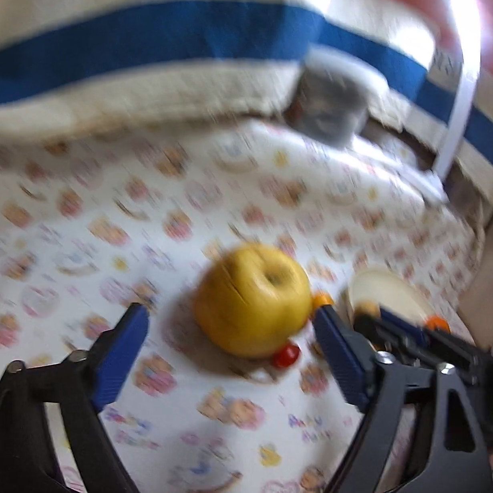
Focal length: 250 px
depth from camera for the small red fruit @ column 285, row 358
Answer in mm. About 175 mm
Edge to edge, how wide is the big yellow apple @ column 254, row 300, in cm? About 8.6 cm
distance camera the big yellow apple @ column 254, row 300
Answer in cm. About 15.2 cm
